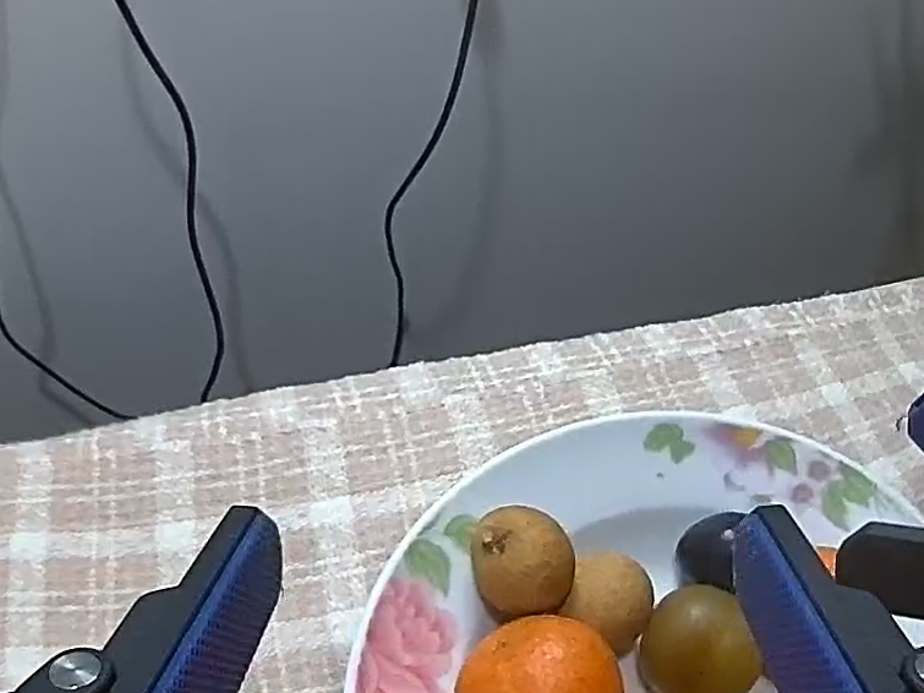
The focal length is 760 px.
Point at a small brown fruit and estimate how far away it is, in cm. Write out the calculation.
Location: (519, 551)
Endpoints: (473, 566), (573, 553)
Apparent size = √((573 - 473)² + (566 - 553)²) = 101 px
True size ≈ 2.4 cm
Distance from the camera = focal length · true size / apparent size = 760 · 2.4 / 101 = 18.1 cm
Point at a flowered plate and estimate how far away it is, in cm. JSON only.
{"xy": [628, 485], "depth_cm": 21.0}
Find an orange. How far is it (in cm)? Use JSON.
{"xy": [539, 689], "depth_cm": 14.5}
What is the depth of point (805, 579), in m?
0.092
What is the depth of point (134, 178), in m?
0.356
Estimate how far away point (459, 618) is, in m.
0.177
